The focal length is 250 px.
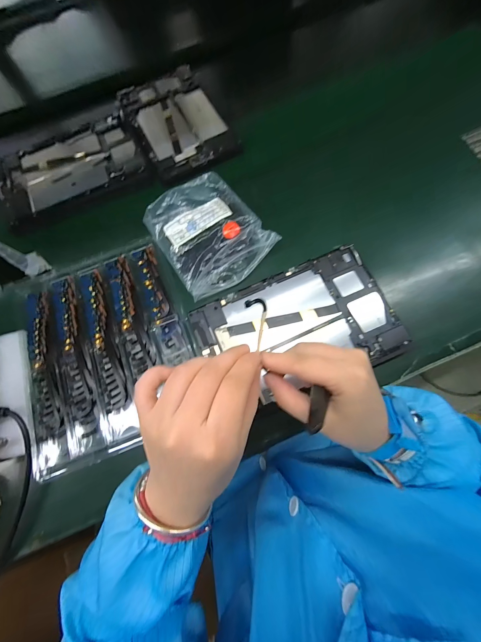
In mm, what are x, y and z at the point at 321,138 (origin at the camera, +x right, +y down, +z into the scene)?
(173, -391, 546)

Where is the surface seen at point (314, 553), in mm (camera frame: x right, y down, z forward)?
(67, 212, 231)

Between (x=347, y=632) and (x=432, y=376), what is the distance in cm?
112.6

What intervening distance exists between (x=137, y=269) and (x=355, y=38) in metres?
1.686

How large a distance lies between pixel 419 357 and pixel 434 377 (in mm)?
926

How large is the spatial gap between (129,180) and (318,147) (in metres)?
0.408

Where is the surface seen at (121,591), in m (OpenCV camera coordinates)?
(-0.081, 0.185, 0.174)

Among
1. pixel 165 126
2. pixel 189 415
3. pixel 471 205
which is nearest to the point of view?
pixel 189 415

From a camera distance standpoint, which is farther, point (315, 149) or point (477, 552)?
point (315, 149)

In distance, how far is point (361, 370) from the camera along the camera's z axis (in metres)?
0.171

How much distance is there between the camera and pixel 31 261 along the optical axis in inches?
14.34

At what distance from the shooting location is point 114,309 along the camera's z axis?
1.156 ft

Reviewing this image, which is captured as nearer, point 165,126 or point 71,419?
point 71,419

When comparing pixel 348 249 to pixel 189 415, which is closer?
pixel 189 415

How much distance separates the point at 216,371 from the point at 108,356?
234 millimetres

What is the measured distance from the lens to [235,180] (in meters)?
0.406

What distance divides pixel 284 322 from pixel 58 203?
0.390m

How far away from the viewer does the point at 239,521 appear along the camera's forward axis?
0.362 meters

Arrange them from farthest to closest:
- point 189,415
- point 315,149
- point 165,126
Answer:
point 315,149 > point 165,126 > point 189,415

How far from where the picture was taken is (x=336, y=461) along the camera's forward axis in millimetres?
304

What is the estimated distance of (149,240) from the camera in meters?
0.385

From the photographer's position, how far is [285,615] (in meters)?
0.199

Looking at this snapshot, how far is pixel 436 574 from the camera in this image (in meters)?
0.172
